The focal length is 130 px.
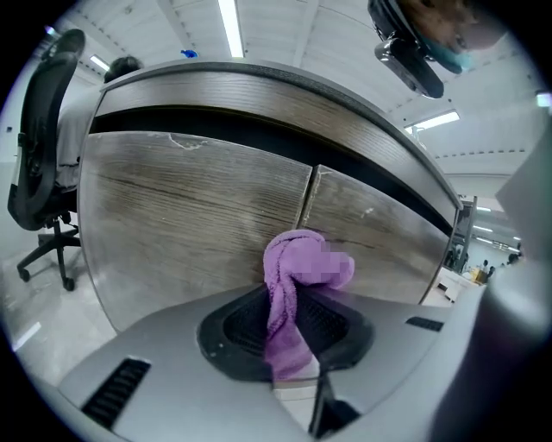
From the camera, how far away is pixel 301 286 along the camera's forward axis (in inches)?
3.64

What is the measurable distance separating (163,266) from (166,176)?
0.333 ft

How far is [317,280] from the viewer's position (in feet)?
0.287

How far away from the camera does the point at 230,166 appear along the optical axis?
0.357 feet

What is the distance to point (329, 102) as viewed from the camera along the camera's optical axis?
0.100m

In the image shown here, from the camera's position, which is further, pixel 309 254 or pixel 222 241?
pixel 222 241

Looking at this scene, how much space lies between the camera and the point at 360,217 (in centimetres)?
13.1

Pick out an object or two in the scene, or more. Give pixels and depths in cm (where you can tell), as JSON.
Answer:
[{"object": "bunched purple cloth", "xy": [297, 276]}, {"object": "black office chair", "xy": [43, 173]}, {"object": "grey wood-grain cabinet doors", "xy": [190, 224], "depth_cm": 11.4}]

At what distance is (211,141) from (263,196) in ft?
0.235

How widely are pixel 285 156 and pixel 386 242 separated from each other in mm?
164

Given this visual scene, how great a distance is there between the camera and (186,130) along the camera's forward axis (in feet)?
0.321

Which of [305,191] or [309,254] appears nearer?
[309,254]

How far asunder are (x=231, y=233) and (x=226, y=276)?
0.164ft

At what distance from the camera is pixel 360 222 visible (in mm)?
132

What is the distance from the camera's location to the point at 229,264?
0.414ft

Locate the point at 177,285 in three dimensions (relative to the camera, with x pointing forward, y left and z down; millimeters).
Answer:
(125, 122, 80)

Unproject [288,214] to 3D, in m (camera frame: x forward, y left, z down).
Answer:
(0.122, -0.010, -0.005)
